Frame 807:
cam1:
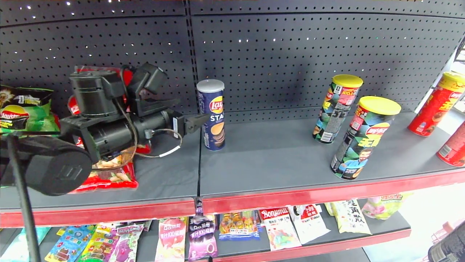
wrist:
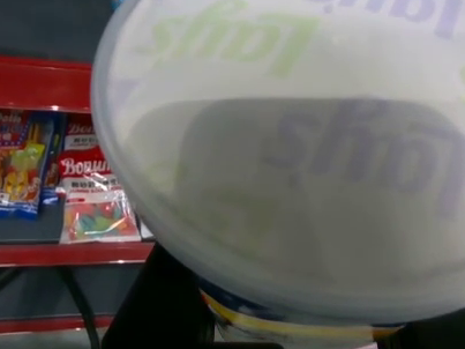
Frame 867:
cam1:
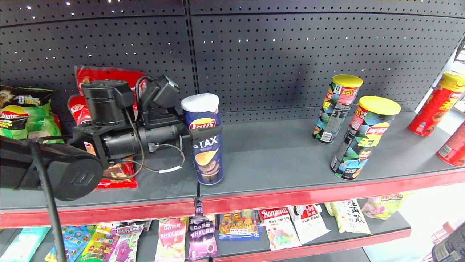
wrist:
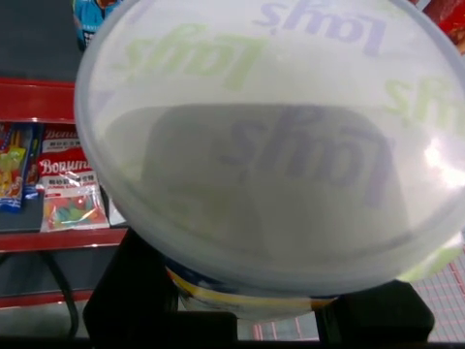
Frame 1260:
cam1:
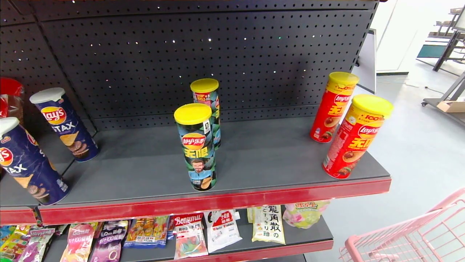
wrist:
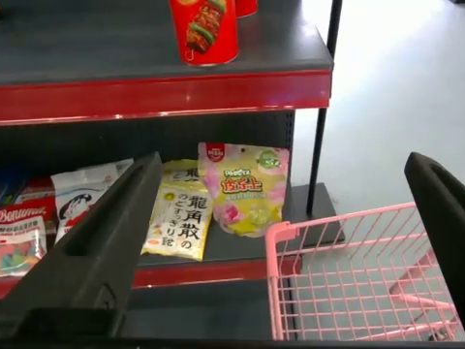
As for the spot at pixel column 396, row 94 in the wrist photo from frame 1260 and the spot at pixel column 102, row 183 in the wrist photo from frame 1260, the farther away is the spot at pixel column 396, row 94 in the wrist photo from frame 1260.
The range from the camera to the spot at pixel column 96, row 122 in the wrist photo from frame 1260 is 78.8 cm.
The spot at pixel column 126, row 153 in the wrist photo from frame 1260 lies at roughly 83.8 cm from the camera.
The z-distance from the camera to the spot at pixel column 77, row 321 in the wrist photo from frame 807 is 95.3 cm.
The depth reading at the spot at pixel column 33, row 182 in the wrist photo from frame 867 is 62.3 cm.
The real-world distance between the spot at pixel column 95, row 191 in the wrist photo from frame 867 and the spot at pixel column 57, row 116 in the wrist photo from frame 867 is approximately 37.0 cm.
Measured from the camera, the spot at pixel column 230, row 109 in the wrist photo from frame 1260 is 35.6 cm away.
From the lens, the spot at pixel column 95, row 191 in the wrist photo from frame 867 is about 64.2 cm away.
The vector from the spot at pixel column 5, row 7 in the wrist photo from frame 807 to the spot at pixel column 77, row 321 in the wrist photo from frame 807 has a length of 82.8 cm.
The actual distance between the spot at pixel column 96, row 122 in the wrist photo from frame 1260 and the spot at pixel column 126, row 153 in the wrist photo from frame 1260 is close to 10.2 cm.
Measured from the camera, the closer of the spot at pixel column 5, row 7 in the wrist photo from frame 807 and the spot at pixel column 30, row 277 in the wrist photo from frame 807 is the spot at pixel column 5, row 7 in the wrist photo from frame 807.
